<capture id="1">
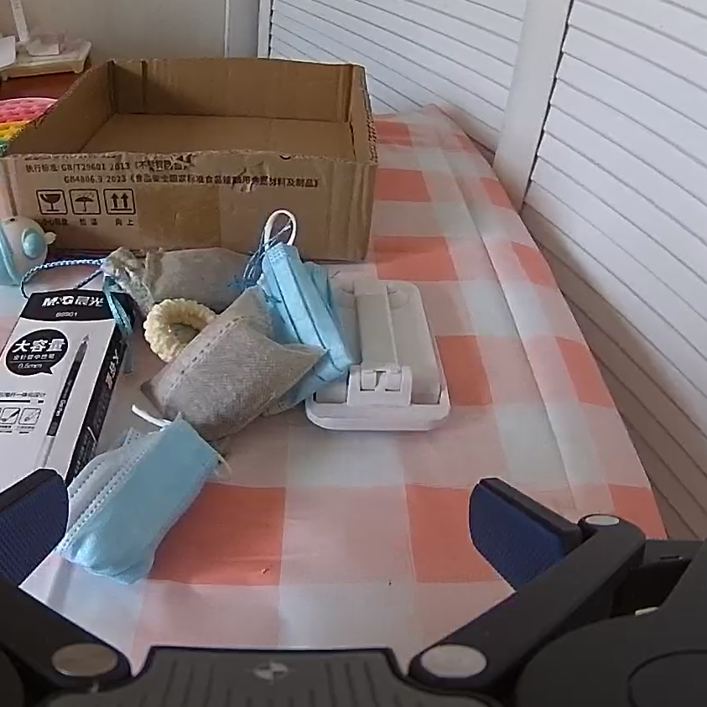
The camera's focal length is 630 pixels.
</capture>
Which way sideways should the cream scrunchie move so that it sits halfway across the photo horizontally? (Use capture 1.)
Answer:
Right
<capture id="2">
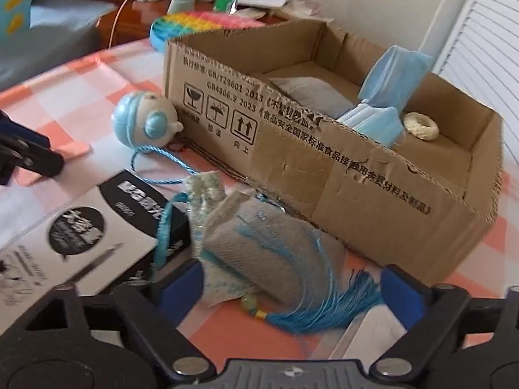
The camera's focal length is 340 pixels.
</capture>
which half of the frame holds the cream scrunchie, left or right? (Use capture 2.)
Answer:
Right
